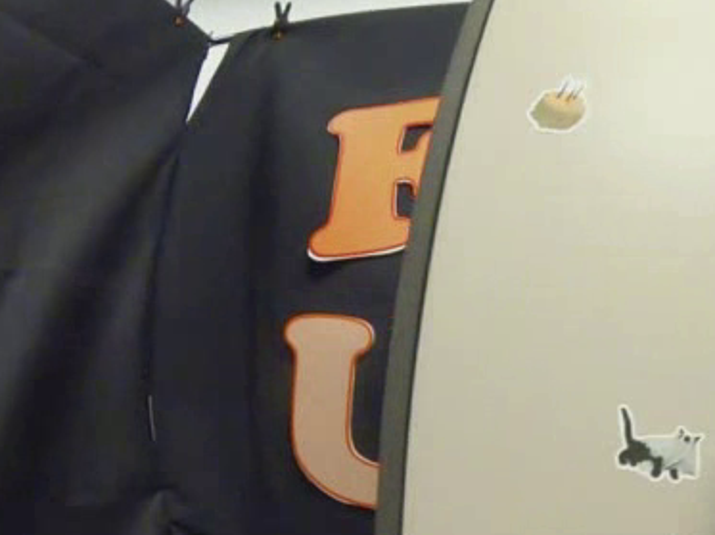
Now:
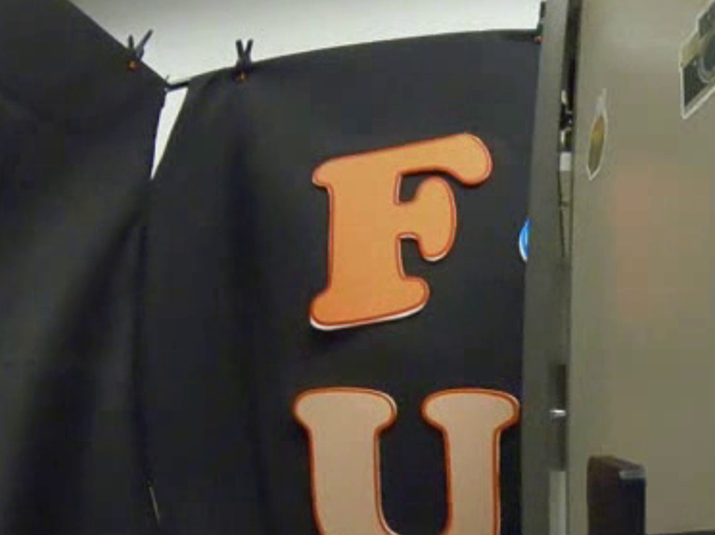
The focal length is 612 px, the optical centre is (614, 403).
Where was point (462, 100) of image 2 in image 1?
hidden
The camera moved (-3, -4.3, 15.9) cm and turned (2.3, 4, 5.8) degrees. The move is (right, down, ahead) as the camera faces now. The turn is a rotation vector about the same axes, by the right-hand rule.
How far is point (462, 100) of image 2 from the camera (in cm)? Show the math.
Match in image 1: hidden, so can't triangulate
Depth by eye ≈ 47.1 cm
